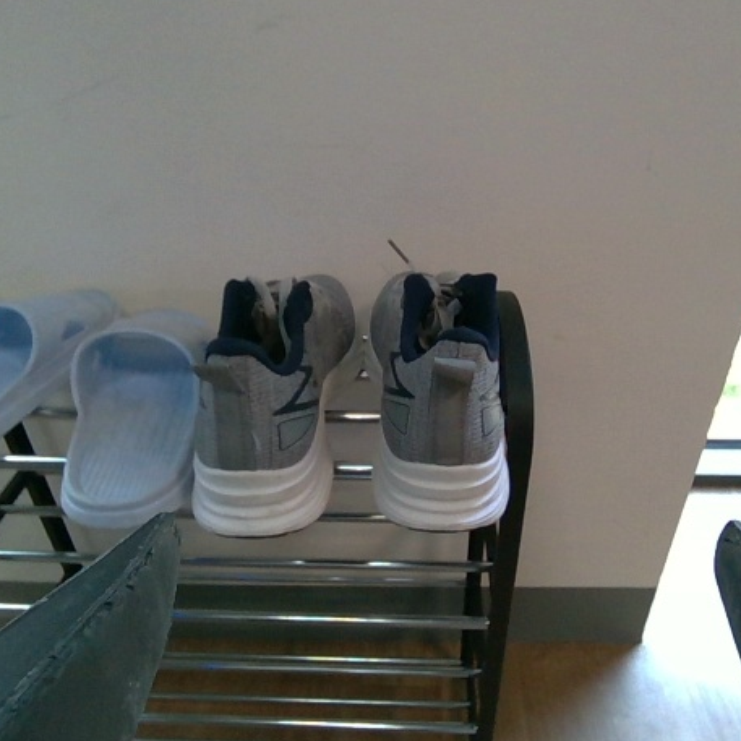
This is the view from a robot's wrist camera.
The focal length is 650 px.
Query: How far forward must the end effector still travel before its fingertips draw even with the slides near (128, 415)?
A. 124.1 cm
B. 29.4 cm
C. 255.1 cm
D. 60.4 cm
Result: B.
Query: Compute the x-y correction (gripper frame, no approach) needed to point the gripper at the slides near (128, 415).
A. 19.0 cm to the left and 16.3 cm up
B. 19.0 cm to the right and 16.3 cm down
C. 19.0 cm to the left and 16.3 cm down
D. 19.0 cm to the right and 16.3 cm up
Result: C.
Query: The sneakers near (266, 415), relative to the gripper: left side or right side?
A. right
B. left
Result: B.
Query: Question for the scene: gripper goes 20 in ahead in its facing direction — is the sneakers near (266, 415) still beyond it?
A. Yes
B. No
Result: B.
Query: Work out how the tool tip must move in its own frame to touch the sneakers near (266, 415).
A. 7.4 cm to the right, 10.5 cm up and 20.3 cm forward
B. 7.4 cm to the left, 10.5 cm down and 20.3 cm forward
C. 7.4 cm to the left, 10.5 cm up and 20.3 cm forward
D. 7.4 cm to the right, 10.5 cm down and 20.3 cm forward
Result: B.
